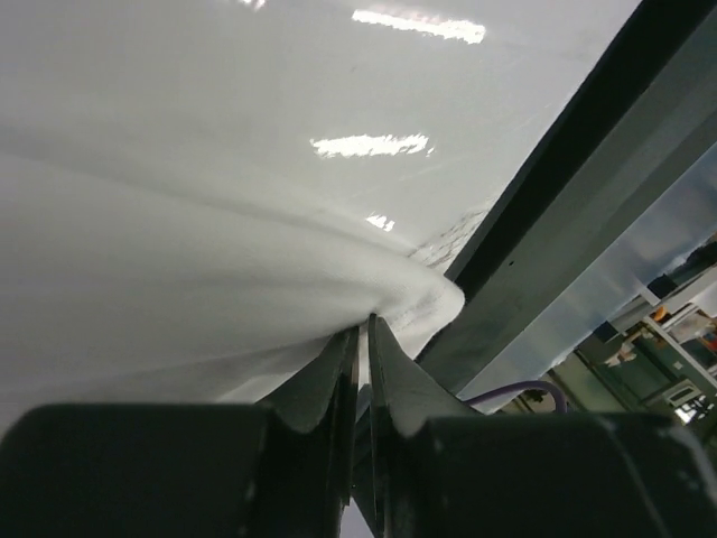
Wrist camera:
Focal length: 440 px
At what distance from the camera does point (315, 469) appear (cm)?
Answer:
6.3 centimetres from the camera.
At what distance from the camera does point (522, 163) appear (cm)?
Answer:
13.2 centimetres from the camera.
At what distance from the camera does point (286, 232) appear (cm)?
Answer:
9.5 centimetres from the camera.
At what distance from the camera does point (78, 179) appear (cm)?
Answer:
6.3 centimetres from the camera.
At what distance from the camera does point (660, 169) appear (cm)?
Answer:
19.8 centimetres from the camera.
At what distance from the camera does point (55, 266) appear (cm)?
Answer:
7.1 centimetres from the camera.
